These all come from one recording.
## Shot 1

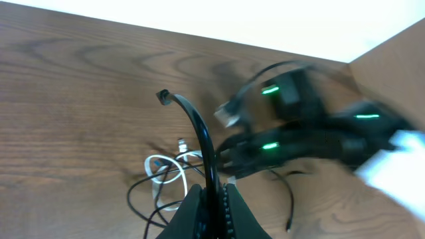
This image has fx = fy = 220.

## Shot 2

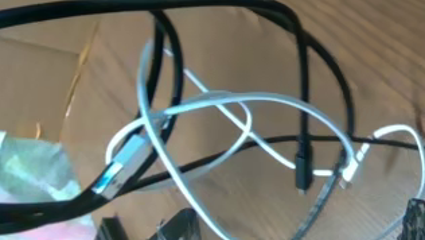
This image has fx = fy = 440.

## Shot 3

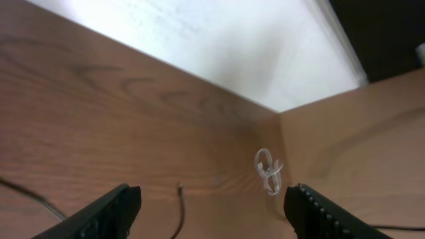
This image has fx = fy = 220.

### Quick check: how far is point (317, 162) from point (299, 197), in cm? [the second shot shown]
Best guess: 4.0 centimeters.

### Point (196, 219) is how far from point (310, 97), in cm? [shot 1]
Just about 25.6 centimeters.

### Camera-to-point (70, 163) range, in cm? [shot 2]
Estimated at 97.0 centimeters.

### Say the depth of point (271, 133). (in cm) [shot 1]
I'd say 32.4 centimeters.

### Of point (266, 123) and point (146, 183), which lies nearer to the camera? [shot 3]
Closer: point (146, 183)

